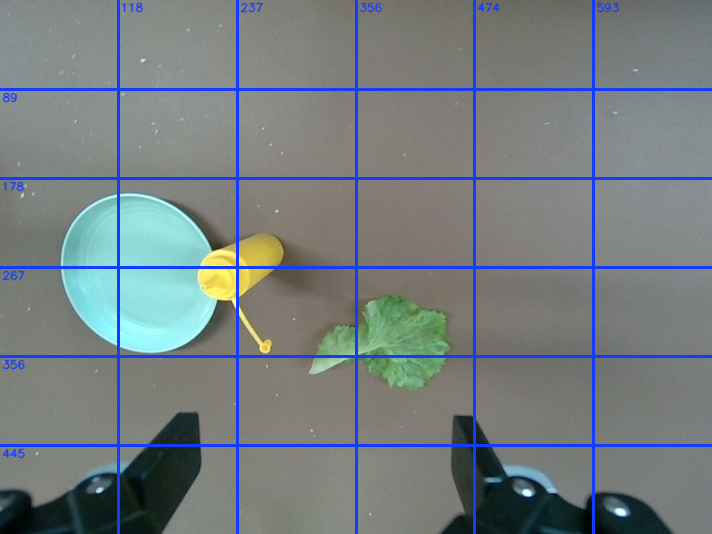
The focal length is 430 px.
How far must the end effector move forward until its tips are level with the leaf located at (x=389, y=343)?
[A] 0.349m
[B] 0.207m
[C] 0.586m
[A] 0.349m
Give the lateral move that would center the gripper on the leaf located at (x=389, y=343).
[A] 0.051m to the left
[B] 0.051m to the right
[B] 0.051m to the right
